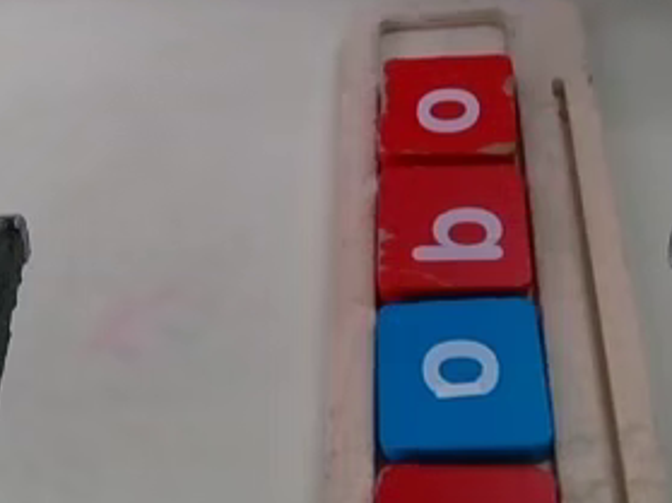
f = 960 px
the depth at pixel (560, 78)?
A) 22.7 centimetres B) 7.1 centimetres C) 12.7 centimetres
A) 22.7 centimetres

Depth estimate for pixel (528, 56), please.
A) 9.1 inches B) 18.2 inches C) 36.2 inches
A) 9.1 inches

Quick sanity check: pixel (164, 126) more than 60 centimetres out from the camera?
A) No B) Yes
A) No

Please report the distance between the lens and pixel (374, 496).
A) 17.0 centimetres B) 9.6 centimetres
A) 17.0 centimetres

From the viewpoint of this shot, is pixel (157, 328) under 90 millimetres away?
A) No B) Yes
A) No

